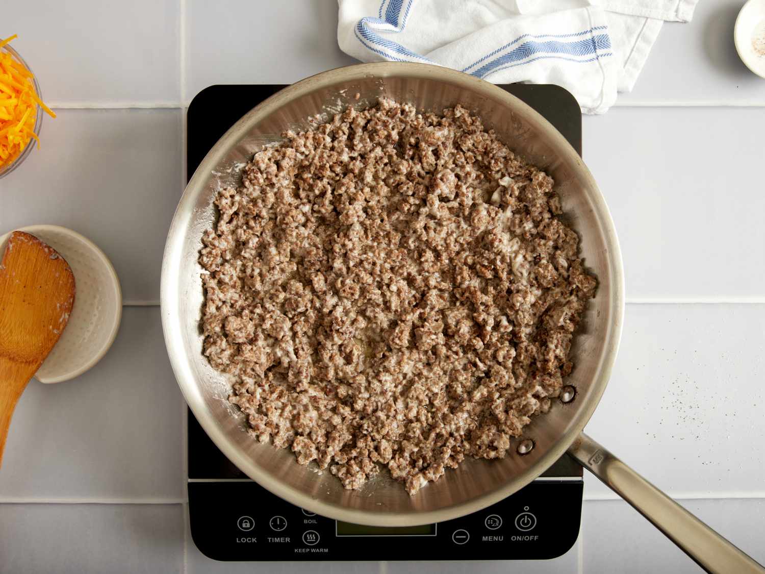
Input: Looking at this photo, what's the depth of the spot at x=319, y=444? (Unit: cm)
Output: I'd say 52 centimeters.
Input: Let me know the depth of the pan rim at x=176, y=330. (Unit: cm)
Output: 49 centimeters, roughly.
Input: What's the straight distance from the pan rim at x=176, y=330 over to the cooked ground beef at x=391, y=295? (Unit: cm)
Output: Estimated: 15 centimeters.
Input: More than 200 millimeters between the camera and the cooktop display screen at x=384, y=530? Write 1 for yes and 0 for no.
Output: 1
